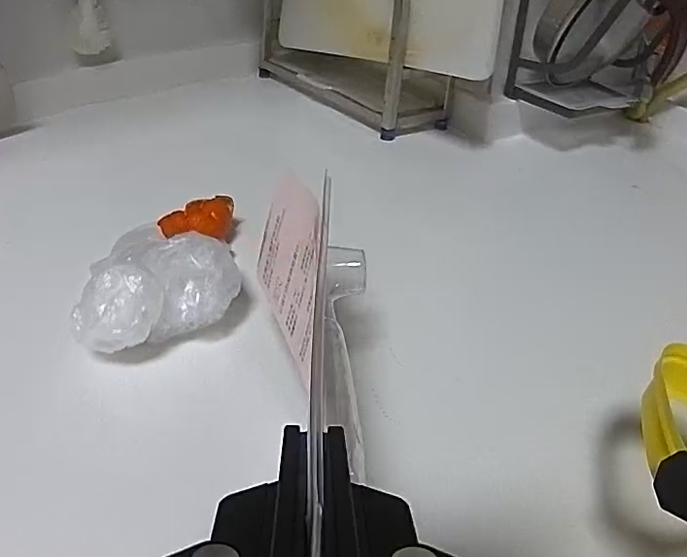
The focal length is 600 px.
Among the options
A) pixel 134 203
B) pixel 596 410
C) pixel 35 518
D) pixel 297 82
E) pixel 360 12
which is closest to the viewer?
pixel 35 518

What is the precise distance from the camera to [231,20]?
1.987 ft

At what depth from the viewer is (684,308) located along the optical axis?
1.162 ft

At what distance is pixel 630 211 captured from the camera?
46.3 centimetres

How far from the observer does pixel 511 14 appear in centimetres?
48.4

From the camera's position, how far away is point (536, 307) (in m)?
0.338

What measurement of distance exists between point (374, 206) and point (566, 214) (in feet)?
0.501

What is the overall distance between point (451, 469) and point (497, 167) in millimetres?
326

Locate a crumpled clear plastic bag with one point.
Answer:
(156, 299)

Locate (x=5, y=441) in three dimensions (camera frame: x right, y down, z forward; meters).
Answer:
(-0.145, 0.070, 0.220)

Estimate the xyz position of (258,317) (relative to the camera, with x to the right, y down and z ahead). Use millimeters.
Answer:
(-44, 20, 305)

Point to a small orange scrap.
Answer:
(198, 217)

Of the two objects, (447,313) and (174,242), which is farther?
(447,313)

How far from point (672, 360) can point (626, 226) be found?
27.6 cm

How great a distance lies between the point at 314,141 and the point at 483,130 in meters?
0.160

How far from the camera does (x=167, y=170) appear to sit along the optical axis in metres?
0.437

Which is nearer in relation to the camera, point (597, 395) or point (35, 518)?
point (35, 518)

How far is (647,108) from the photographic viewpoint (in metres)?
0.671

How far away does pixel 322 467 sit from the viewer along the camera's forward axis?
4.18 inches
